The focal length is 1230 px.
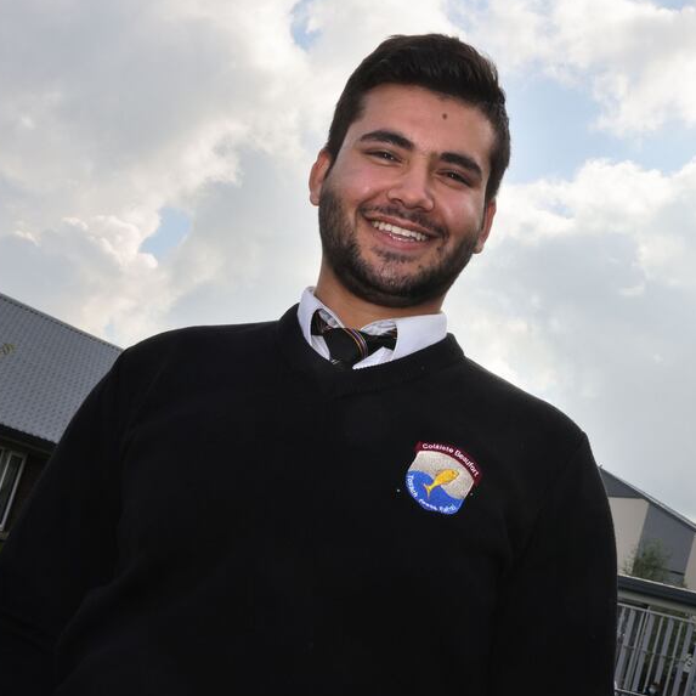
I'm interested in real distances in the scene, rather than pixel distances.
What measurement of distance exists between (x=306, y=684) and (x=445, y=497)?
0.42m

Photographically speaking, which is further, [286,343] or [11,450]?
[11,450]

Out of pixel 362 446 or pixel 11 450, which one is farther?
pixel 11 450

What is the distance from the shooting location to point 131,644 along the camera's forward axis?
2.13 meters

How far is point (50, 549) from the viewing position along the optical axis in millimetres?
2455

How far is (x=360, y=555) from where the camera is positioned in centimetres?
212

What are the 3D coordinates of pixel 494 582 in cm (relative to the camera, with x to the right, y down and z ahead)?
(26, 42, 220)

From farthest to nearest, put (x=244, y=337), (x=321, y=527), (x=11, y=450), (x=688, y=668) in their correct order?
(x=11, y=450) → (x=688, y=668) → (x=244, y=337) → (x=321, y=527)

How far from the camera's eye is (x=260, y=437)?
2.30 meters

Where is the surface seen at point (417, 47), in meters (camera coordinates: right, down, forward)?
(0.15, -0.65, 2.64)

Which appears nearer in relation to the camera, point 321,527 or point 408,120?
point 321,527

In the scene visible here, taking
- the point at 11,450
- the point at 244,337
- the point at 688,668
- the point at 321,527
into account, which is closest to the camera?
the point at 321,527

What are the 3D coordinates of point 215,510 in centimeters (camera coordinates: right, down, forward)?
(-24, 29, 221)

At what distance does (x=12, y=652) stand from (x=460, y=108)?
4.69ft

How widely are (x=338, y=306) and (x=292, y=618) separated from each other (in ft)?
2.51

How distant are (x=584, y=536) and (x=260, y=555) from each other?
604 mm

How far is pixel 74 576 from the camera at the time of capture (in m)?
2.45

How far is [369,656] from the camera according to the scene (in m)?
2.06

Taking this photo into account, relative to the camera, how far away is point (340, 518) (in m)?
2.17

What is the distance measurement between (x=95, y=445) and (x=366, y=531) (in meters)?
0.68

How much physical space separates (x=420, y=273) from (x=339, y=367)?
277 mm

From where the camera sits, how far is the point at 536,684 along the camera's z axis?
2158 millimetres

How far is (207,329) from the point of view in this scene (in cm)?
264
